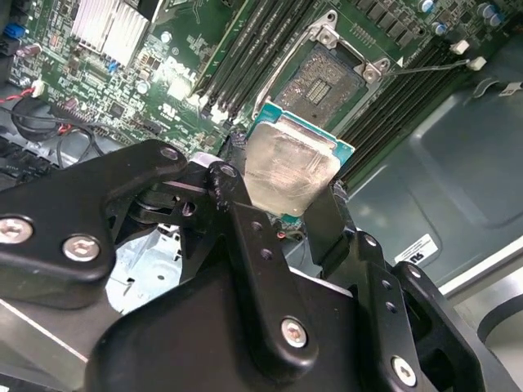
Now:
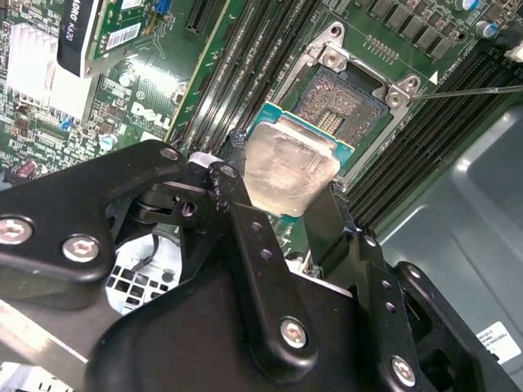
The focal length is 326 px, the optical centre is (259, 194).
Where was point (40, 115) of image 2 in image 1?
[90, 59]
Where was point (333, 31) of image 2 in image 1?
[328, 17]
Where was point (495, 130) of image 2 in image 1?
[442, 108]
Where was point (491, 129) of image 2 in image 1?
[439, 108]
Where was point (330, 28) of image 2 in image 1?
[327, 15]
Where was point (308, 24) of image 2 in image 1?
[311, 9]
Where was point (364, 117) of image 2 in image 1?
[346, 87]
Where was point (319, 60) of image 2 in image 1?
[317, 38]
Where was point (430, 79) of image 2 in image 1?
[397, 62]
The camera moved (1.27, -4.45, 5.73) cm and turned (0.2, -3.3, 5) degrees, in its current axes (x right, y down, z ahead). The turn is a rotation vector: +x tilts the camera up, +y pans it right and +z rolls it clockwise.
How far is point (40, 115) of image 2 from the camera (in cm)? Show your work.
Match in image 1: (90, 59)
Lens distortion: small
Corrected for the turn = (90, 59) rotated by (-0.2, 3.3, -5) degrees = (103, 78)
Disparity in x = 103 - 40 = 63 px
Pixels from centre = 103 - 259 = -156 px
Depth = (focal length * move right - pixels from centre * move ahead) / disparity = (326 * 1.27 - (-156) * 5.73) / 63 = (414.02 - (-893.88)) / 63 = 1307.9 / 63 = 20.8 cm
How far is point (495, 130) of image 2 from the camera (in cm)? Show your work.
Match in image 1: (442, 108)
Lens distortion: small
Corrected for the turn = (442, 108) rotated by (-0.2, 3.3, -5) degrees = (459, 89)
Disparity in y = 89 - 130 = -41 px
Pixels from centre = 89 - 194 = -105 px
Depth = (focal length * move down - pixels from centre * move ahead) / disparity = (326 * (-4.45) - (-105) * 5.73) / (-41) = (-1450.7 - (-601.65)) / (-41) = -849.05 / (-41) = 20.7 cm
